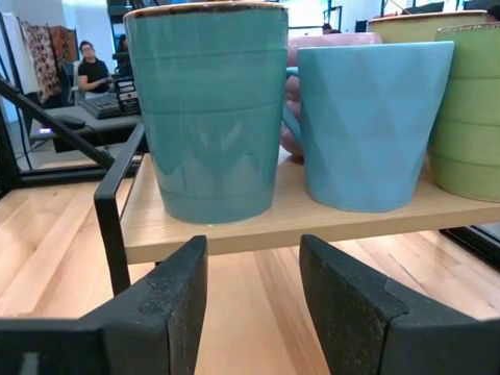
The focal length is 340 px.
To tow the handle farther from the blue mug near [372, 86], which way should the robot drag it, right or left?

left

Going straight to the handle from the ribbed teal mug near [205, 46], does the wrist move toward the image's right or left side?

right

